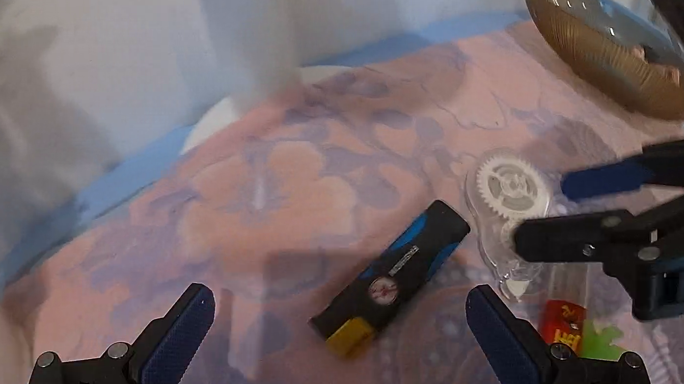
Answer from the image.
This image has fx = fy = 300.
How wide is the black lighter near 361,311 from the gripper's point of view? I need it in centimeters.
about 2.2 cm

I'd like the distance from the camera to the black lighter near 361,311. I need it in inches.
about 4.4 in

